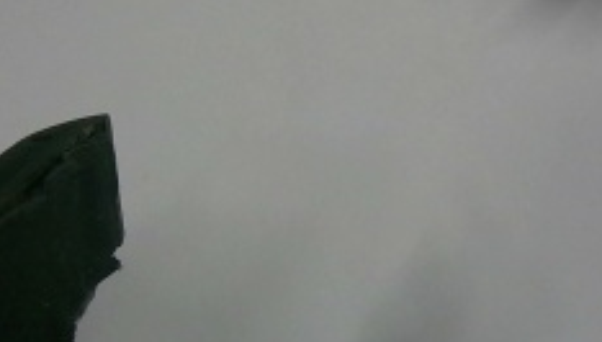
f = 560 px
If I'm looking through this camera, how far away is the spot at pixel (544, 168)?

22.3 centimetres

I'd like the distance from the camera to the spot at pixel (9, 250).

6.6 centimetres

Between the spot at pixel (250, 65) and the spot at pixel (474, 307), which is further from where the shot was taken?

the spot at pixel (250, 65)

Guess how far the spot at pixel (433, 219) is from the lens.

20.3 centimetres

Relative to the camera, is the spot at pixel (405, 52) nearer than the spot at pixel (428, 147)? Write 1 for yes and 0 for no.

0

